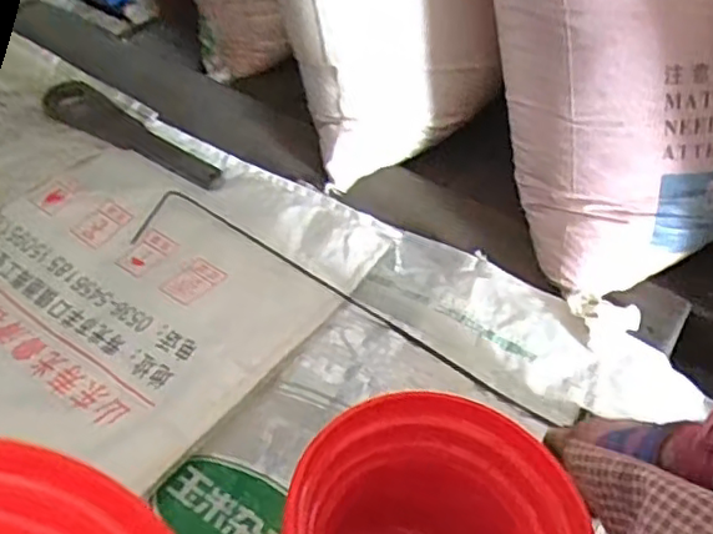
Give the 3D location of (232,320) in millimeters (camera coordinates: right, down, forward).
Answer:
(-133, 57, 772)

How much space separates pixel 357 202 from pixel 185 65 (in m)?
0.416

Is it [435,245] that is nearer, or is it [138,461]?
[138,461]

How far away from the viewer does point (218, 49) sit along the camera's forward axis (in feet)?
3.881

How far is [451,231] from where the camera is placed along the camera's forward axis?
85.0 centimetres

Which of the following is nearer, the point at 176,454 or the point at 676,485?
the point at 676,485

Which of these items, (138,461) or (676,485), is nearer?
(676,485)

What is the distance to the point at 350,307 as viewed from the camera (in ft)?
2.532

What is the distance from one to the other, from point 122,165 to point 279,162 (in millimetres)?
205

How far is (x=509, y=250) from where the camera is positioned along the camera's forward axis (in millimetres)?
841

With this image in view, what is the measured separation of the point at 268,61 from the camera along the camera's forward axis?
43.63 inches

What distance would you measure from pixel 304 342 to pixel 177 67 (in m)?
0.571

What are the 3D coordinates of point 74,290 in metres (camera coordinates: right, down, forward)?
(-0.320, 0.026, 0.818)

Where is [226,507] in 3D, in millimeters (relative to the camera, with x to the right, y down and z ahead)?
(-113, 208, 626)

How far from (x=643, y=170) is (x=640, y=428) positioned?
275 mm

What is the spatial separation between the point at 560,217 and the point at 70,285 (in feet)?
1.811

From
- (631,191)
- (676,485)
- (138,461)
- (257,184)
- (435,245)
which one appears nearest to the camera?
(676,485)

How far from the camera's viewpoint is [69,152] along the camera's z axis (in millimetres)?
967

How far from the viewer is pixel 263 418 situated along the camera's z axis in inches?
27.09

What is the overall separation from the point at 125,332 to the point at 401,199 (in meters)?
0.360

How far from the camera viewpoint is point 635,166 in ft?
2.294

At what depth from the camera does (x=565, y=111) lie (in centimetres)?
70.6

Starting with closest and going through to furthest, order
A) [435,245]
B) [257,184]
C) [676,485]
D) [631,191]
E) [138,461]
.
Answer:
[676,485]
[138,461]
[631,191]
[435,245]
[257,184]
